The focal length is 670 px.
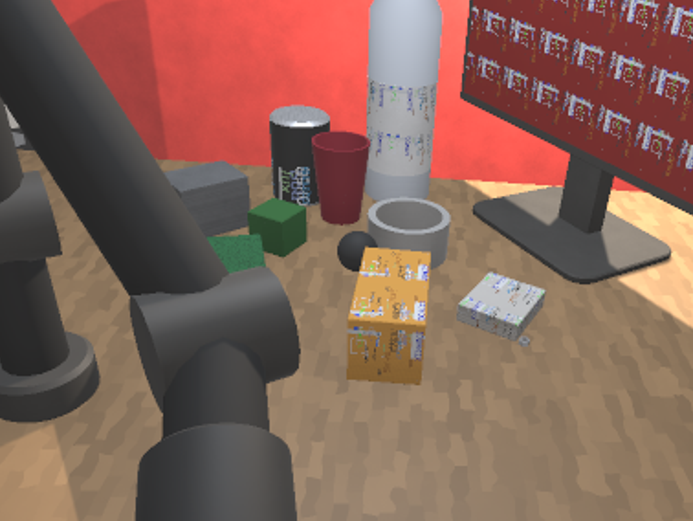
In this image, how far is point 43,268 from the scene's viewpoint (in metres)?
0.517

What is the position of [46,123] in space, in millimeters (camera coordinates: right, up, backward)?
(-142, 65, -353)

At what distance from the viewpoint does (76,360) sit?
55.4 cm

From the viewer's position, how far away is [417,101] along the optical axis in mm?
833

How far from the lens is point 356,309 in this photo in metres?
0.566

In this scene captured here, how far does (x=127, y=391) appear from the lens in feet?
1.886

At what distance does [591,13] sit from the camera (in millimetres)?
728

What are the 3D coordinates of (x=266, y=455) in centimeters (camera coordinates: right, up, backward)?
(-3.2, -8.1, -28.4)

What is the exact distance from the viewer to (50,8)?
1.237ft

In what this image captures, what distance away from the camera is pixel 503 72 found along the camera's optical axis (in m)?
0.884

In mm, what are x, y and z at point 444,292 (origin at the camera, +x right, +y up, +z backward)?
(106, -34, -710)

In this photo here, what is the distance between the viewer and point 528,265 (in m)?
0.763
